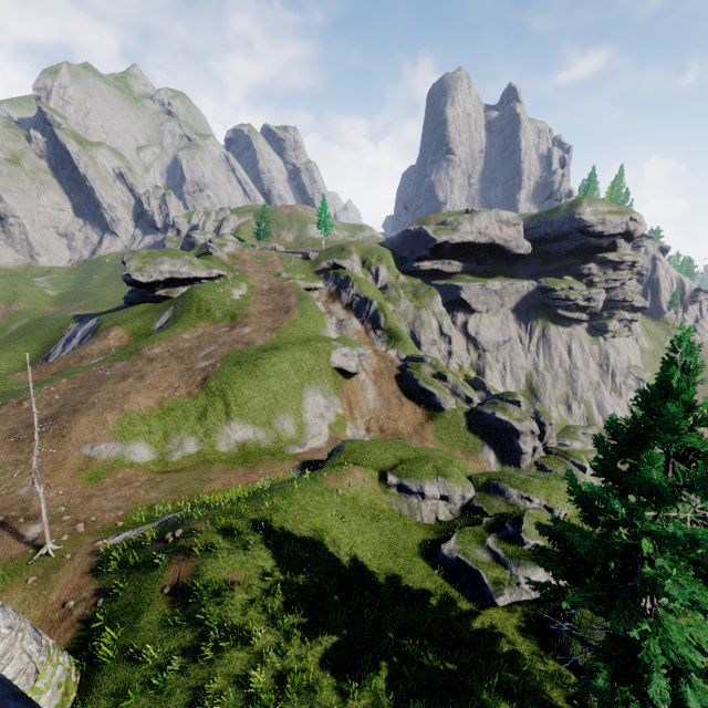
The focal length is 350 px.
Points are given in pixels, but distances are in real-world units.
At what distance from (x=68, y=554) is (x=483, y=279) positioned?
229 feet

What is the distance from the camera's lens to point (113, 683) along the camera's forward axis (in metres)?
10.9

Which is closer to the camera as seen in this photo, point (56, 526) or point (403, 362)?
point (56, 526)

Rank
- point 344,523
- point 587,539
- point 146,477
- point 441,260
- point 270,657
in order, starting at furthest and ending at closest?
point 441,260 > point 146,477 > point 344,523 > point 270,657 > point 587,539

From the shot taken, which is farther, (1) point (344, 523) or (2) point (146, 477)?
(2) point (146, 477)

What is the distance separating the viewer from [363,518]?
18500 mm

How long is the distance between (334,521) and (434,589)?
202 inches

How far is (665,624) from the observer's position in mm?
8648

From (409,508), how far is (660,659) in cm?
1323

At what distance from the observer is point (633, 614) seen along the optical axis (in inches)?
330

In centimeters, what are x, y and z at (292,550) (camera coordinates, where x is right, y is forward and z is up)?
(-244, 1409, -781)

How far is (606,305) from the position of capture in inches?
2813

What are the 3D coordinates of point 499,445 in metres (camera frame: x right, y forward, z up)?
(13.80, 33.59, -8.66)

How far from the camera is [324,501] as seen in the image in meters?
17.5

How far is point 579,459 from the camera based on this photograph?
1276 inches

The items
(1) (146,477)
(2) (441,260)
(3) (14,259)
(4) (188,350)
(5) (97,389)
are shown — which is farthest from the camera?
(3) (14,259)

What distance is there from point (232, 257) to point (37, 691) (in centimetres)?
6121

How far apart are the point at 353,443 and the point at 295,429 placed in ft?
24.4

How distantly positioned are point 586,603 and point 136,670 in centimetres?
1322

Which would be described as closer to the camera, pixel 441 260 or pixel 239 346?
pixel 239 346

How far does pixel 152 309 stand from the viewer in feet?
152

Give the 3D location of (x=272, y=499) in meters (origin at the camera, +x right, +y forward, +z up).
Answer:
(-3.70, 16.11, -6.62)

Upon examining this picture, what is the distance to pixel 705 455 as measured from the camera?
9.05 meters
